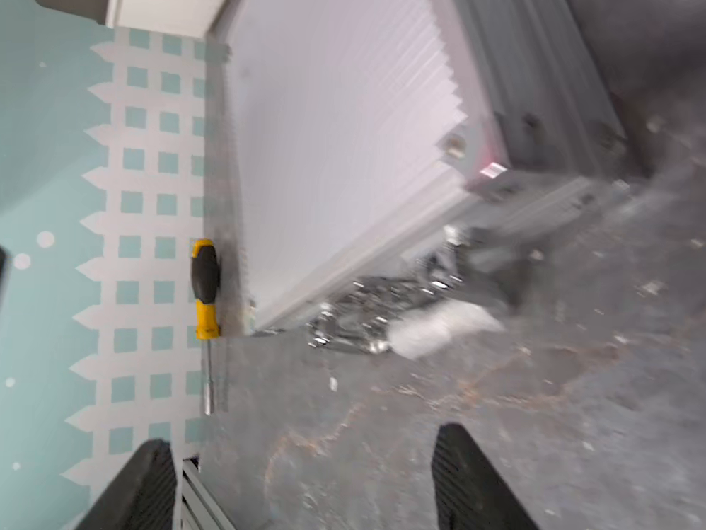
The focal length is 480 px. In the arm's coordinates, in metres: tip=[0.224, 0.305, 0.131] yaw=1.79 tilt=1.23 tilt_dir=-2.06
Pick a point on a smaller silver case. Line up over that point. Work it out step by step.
Smaller silver case: at (346, 89)
Spot straight below the gripper: (650, 423)
Offset right in the picture ≈ -0.063 m
Offset up in the picture ≈ 0.112 m
Picture right, in the arm's axes = (cos(yaw), sin(yaw)) = (cos(1.79), sin(1.79)) = (-0.217, 0.976)
Picture up, in the arm's axes = (-sin(yaw), cos(yaw)) = (-0.976, -0.217)
Move = offset right * picture right + offset up * picture up = -0.063 * (-0.217, 0.976) + 0.112 * (-0.976, -0.217) = (-0.096, -0.086) m
Goal = tip + move = (0.224, 0.305) + (-0.096, -0.086) = (0.128, 0.219) m
Length of the move = sqrt((-0.096)^2 + (-0.086)^2) = 0.129 m
Lined up to begin with (within 0.02 m)? 0.129 >= 0.02, so no
